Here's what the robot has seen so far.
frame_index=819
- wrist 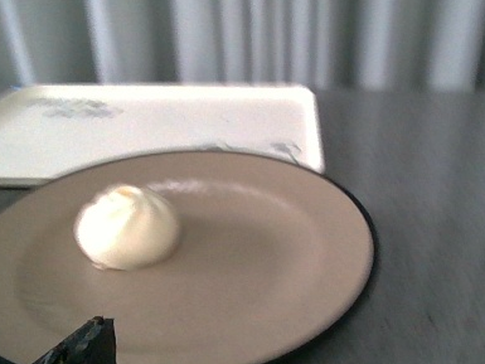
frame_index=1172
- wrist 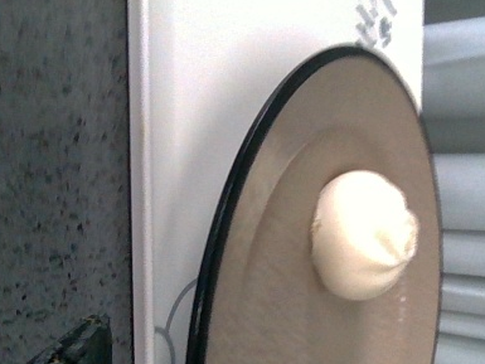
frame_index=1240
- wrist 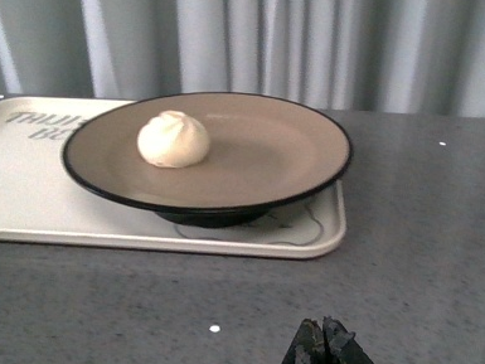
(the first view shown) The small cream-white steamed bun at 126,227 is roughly 6cm across.
